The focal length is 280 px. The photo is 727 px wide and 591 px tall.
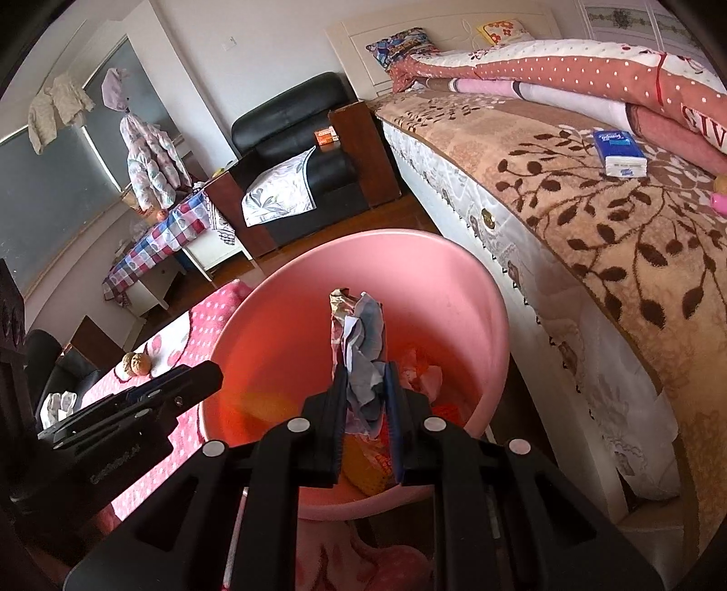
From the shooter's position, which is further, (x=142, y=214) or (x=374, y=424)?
(x=142, y=214)

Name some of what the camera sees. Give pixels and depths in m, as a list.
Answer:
- crumpled wrapper [359, 346]: 0.124 m
- pink bin [455, 291]: 0.213 m

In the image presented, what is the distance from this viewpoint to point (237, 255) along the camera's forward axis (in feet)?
5.672

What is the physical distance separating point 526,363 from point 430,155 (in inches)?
20.24

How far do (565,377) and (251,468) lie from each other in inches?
15.20

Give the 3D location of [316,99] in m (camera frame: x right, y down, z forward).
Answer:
(-0.294, -1.225, 1.376)

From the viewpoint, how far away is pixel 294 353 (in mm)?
280

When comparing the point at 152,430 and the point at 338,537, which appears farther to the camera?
the point at 338,537

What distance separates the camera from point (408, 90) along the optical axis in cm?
112.2

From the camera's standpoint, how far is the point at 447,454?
6.4 centimetres

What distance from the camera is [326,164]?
1205 mm

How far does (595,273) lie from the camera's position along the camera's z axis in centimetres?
17.1

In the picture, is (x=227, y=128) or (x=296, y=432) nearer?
(x=296, y=432)

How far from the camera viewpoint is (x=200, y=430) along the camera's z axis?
0.196m

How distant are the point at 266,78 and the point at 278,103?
10.99 inches

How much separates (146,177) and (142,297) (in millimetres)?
891

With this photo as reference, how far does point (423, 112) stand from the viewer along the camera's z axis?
2.114ft

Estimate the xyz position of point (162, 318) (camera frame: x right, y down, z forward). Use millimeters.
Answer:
(-1501, 142, 1678)
